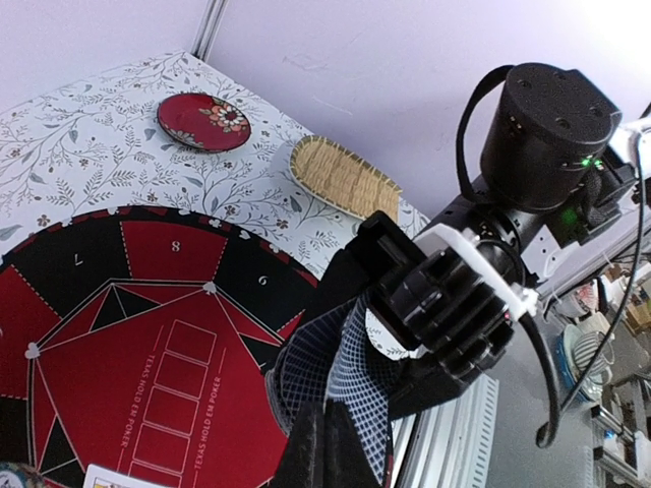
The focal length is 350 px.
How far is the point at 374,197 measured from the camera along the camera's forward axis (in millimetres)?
597

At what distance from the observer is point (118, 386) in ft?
0.842

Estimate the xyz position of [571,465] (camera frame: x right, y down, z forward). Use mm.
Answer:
(471, 428, 444)

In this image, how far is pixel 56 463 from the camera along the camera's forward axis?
0.186 metres

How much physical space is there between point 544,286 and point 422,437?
1.819 ft

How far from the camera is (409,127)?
656 mm

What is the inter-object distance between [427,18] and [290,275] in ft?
1.654

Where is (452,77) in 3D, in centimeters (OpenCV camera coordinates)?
(23.9, -30.1, 56.6)

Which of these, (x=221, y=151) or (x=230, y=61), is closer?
(x=221, y=151)

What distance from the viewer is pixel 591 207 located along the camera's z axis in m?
0.182

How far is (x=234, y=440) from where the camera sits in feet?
0.914

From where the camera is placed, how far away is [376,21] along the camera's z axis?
0.555 metres

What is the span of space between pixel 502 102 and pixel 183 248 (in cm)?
35.2

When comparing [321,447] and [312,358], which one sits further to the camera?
[312,358]

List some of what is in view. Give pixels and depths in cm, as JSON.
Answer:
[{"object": "dark red plate", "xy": [204, 119], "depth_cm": 53.1}]

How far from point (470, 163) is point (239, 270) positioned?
500 millimetres

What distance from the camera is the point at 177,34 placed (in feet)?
1.996

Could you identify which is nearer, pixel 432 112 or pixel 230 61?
pixel 432 112
